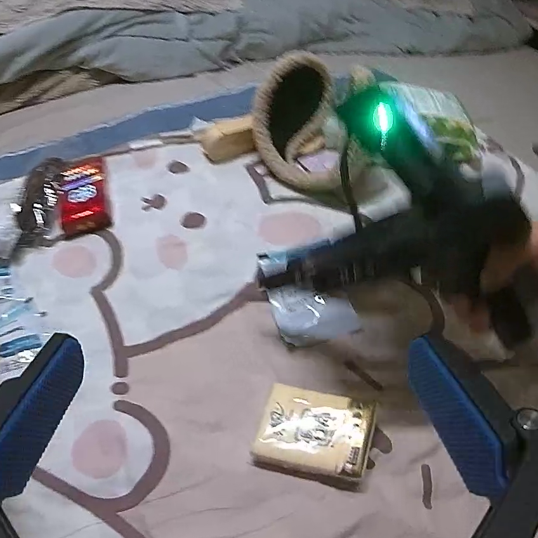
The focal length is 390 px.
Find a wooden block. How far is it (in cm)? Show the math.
Position in the image: (224, 140)
Endpoints: (222, 120), (233, 158)
Apparent size = sqrt((233 - 222)^2 + (158 - 120)^2) = 40 px
Physical size ≈ 4.9 cm
Depth = focal length * physical size / apparent size = 390 * 4.9 / 40 = 47.8 cm
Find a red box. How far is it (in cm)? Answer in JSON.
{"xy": [82, 197], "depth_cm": 39.4}
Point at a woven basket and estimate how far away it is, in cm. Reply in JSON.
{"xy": [294, 115], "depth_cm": 46.3}
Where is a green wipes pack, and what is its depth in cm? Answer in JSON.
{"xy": [436, 115], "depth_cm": 44.3}
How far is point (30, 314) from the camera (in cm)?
31.2
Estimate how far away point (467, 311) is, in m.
0.206
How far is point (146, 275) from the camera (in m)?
0.351
